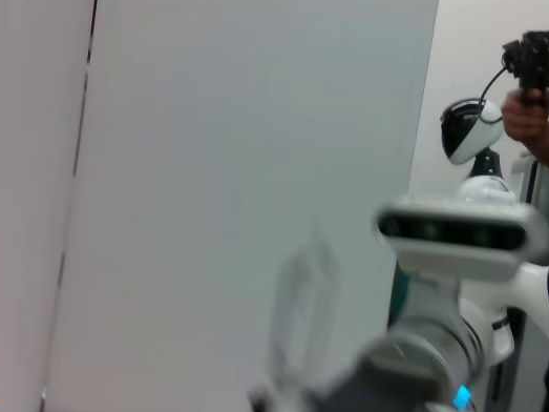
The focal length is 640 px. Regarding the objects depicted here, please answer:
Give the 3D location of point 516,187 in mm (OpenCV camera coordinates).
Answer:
(758, -57, 2003)

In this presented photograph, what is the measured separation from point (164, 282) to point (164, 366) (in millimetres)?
103

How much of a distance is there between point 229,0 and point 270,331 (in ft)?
1.28

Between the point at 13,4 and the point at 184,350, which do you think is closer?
the point at 13,4

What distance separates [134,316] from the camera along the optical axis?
78.0cm

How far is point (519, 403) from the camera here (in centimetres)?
187.4

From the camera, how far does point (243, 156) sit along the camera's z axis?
2.479ft

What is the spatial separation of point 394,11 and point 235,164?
251 millimetres

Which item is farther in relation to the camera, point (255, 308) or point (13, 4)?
point (255, 308)

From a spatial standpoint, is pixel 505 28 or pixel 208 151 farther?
pixel 505 28

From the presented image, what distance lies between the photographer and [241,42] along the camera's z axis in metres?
0.75

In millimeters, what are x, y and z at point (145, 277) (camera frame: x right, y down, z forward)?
(-156, 87, 776)

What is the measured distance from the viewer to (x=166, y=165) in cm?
76.7

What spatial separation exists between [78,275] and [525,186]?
1.52 metres

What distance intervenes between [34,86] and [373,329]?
0.46 m

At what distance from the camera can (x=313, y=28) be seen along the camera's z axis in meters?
0.74

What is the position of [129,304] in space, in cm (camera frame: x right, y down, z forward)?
(-17.6, 12.0, 78.0)

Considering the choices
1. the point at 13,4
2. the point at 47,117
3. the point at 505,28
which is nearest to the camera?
the point at 13,4

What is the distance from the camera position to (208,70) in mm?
755

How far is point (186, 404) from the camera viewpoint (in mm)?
776

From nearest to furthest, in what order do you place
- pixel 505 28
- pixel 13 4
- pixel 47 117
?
pixel 13 4 < pixel 47 117 < pixel 505 28

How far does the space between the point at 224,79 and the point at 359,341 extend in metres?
0.35

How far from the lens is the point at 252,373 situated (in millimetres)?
765
